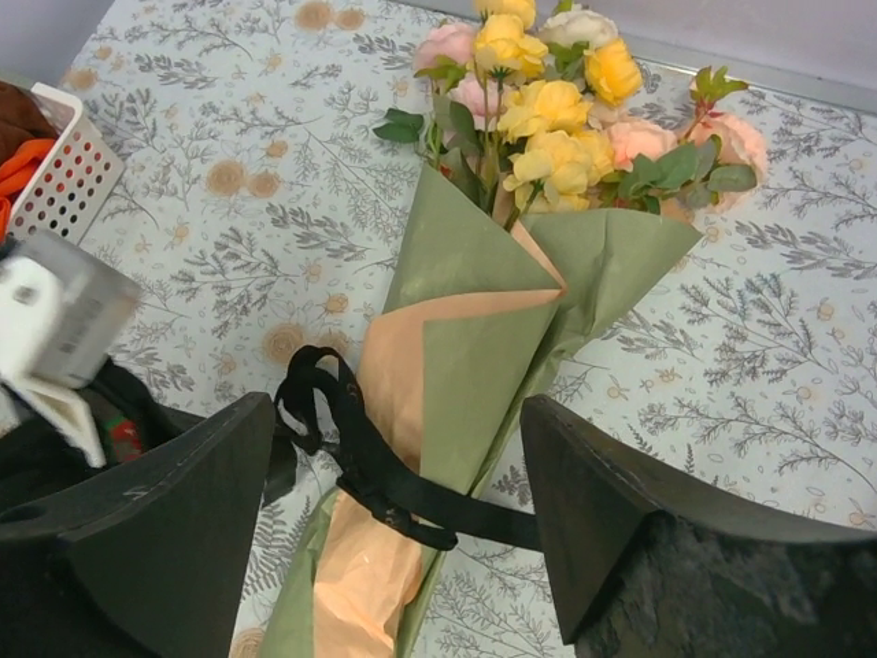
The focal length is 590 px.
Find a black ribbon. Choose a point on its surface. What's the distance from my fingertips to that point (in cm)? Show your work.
Where the fingertips would meet: at (395, 408), depth ≈ 14.9 cm
Black ribbon: at (399, 496), depth ≈ 37.7 cm
Forward = object depth - fingertip depth = 37.7 - 14.9 = 22.8 cm
Right of the fingertips ≈ 0.1 cm
Down from the fingertips ≈ 8.4 cm
Total distance = √(forward² + right² + down²) = √(22.8² + 0.1² + 8.4²) = 24.3 cm
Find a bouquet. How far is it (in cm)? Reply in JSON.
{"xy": [544, 239], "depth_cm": 42.4}
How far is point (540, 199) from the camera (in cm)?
43.9
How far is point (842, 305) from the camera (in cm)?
44.5
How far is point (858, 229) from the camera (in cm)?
46.0
